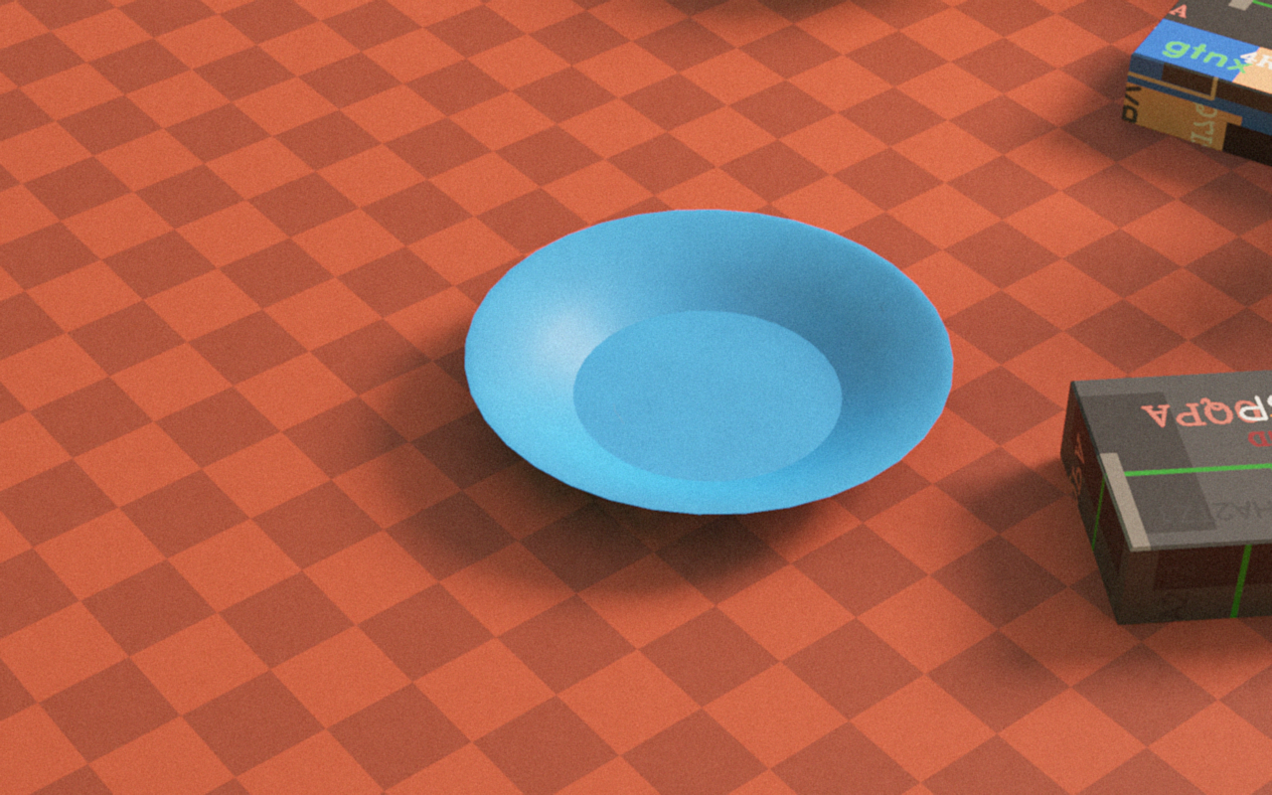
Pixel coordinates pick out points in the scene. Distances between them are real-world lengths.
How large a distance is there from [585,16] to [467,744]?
0.371 metres

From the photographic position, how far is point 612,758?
2.159 feet

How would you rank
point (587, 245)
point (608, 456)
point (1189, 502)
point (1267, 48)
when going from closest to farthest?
point (1189, 502)
point (608, 456)
point (587, 245)
point (1267, 48)

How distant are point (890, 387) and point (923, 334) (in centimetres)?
2.2

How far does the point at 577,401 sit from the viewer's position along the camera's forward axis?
2.509 ft

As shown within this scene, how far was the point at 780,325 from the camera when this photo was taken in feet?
2.606

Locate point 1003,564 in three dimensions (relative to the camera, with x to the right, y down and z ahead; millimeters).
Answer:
(105, 48, 716)

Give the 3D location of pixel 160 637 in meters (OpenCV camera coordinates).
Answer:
(-0.131, 0.066, 0.692)

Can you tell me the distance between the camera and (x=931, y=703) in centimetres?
67.4

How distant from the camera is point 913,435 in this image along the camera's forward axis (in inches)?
28.64

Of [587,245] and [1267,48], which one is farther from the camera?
[1267,48]

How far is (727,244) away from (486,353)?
0.316ft

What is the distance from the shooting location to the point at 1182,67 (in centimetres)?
86.8

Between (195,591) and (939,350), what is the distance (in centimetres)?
23.3

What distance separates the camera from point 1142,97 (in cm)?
88.3

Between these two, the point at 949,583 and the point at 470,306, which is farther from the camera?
the point at 470,306

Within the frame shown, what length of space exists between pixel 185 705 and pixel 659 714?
0.127 metres

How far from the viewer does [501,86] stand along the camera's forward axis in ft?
2.982

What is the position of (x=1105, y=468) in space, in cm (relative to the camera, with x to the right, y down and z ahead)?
(13.2, 2.0, 70.3)

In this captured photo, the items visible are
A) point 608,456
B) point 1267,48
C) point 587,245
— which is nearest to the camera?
point 608,456

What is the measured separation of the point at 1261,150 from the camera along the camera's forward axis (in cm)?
86.8

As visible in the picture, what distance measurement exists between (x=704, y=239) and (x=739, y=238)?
1.2cm

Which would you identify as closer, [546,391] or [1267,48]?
[546,391]
